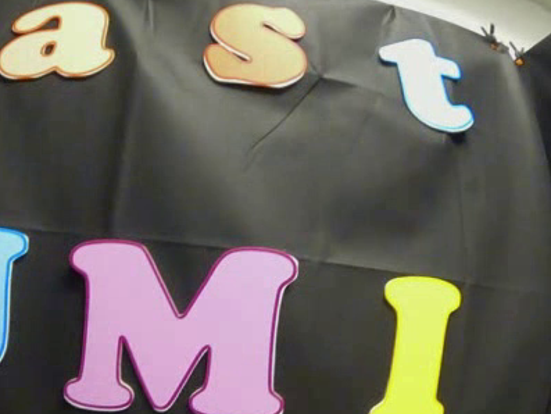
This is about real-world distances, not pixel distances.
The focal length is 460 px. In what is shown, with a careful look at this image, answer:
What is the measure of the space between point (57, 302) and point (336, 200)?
0.531 m

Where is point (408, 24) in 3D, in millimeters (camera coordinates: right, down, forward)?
(406, -593, 1130)

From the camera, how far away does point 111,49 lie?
32.59 inches

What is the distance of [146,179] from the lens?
741mm

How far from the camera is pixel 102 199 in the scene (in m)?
0.713

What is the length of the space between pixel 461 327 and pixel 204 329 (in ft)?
1.666

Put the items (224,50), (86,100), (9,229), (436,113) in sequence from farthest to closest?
1. (436,113)
2. (224,50)
3. (86,100)
4. (9,229)

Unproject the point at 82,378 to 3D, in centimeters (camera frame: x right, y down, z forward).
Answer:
(-29.9, 30.5, 60.3)

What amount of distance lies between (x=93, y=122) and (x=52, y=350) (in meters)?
0.468

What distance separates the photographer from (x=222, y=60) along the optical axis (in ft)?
2.935

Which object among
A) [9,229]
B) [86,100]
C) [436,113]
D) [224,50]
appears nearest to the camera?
[9,229]

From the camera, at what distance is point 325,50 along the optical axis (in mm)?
978

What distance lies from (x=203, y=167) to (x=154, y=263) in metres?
0.210

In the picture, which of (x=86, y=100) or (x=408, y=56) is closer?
(x=86, y=100)

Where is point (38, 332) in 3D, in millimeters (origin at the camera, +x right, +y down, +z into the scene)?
(-380, 224, 615)

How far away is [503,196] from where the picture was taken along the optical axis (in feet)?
3.155

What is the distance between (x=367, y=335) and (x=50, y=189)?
622mm

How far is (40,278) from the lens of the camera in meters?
0.643

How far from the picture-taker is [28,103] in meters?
0.738

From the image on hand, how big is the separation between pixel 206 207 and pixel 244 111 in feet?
0.791

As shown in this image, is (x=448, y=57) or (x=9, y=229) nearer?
(x=9, y=229)

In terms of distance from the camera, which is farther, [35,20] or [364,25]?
[364,25]

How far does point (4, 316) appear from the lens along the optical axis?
1.986ft
